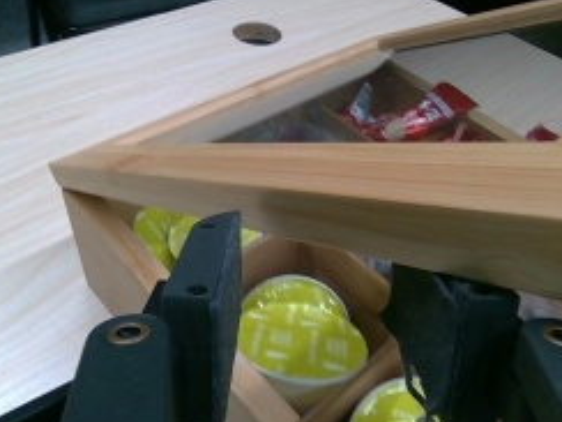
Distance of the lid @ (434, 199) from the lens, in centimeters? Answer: 8.1 cm.
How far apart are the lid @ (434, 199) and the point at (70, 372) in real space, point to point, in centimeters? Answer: 22.2 cm.
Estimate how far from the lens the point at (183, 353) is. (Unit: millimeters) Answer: 76 mm.
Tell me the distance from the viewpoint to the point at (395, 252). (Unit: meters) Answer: 0.091 m.
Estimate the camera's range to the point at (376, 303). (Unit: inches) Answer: 8.4 in.
